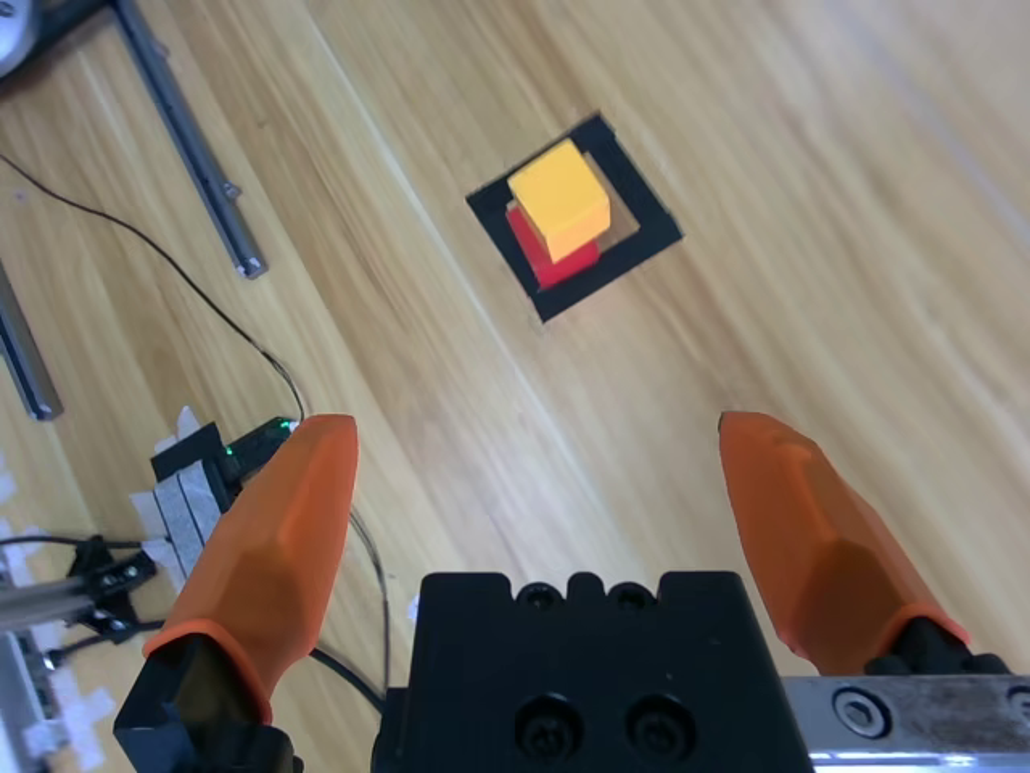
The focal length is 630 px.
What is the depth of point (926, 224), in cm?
36.4
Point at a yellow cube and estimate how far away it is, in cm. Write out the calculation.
Position in the image: (556, 189)
Endpoints: (538, 157), (587, 240)
Size in the image = sqrt((587 - 538)^2 + (240 - 157)^2) = 96 px
True size: about 5.1 cm
Distance = focal length * true size / size in the image = 630 * 5.1 / 96 = 33.5 cm
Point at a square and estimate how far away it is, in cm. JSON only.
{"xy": [655, 232], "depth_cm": 39.4}
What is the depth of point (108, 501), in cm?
44.4
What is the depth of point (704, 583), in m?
0.081
